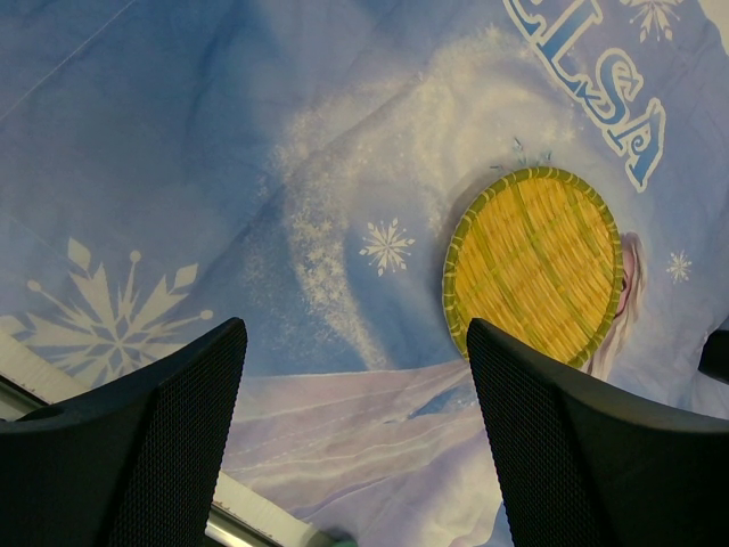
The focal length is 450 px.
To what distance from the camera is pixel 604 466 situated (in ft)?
0.23

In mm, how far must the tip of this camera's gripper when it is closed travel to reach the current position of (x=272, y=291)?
160

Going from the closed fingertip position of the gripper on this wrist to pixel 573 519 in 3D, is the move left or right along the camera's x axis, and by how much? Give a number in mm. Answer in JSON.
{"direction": "right", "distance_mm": 41}

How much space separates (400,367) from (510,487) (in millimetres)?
226

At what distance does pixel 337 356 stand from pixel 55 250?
0.19 metres

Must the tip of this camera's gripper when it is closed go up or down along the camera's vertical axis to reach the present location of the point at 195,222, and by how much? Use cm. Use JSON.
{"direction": "up", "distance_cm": 5.1}

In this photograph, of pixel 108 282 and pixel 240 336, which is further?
pixel 108 282

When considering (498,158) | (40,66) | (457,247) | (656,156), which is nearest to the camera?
(40,66)

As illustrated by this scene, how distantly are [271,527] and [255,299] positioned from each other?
0.549 ft

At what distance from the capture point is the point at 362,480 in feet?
1.10

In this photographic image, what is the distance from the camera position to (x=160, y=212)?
0.27 metres

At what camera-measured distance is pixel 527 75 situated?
355 mm

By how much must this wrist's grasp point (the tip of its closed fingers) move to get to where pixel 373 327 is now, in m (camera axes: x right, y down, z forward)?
(0.009, 0.019, 0.177)

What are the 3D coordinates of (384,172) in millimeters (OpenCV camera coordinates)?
(13, -73, 319)

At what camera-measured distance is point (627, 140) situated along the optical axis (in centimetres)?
39.6

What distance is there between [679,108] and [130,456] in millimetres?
515

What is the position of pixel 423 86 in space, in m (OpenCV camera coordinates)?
(0.042, -0.138, 0.323)

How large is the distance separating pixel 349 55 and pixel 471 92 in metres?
0.10

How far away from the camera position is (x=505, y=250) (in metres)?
0.35

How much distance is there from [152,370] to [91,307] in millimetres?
199

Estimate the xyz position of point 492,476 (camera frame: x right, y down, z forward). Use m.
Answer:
(0.109, 0.172, 0.380)

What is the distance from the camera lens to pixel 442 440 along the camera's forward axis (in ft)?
1.17

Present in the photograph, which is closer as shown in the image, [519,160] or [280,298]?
[280,298]

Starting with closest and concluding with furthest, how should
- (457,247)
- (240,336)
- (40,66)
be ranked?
(240,336)
(40,66)
(457,247)

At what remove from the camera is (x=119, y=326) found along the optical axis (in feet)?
0.88

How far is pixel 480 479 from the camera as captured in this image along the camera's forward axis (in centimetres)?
37.6

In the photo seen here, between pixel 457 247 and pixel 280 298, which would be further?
pixel 457 247
